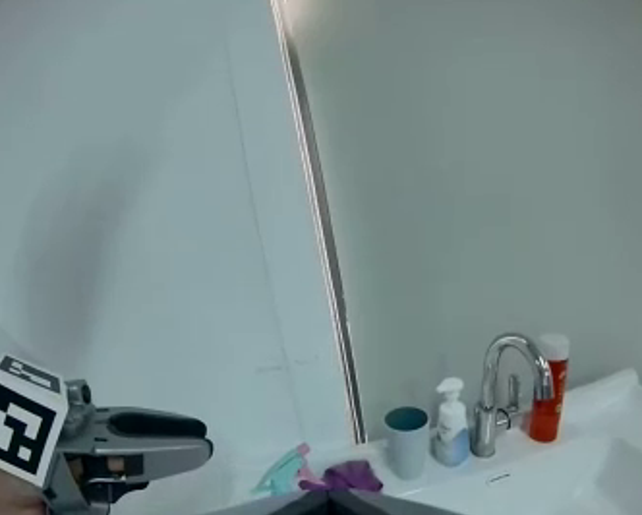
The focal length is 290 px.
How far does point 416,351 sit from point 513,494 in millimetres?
365

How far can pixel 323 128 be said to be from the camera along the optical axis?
2.108 feet

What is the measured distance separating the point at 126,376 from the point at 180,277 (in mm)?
243

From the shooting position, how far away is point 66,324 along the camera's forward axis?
1.651 ft

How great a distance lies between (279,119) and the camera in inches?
19.87

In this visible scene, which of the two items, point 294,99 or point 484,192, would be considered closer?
point 294,99

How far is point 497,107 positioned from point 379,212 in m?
0.403

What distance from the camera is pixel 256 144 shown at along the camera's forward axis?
504 millimetres

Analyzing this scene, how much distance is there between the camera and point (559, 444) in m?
0.388

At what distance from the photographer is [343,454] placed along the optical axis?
0.472 metres

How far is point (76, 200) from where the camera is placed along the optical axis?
0.510m

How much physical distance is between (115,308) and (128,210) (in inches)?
7.41

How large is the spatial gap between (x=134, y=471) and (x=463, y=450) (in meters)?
0.504

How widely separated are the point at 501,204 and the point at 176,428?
75.4cm

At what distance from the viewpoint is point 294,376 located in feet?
1.611

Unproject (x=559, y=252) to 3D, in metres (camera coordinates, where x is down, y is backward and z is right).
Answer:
(-0.048, -0.634, 0.600)

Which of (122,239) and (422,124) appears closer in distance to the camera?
(122,239)

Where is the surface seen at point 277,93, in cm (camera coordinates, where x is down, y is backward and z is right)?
(-28.6, -50.6, -7.4)

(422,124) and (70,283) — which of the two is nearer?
(70,283)

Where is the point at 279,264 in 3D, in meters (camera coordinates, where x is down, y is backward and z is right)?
(0.010, -0.496, -0.070)

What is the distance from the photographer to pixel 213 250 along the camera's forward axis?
0.501 meters
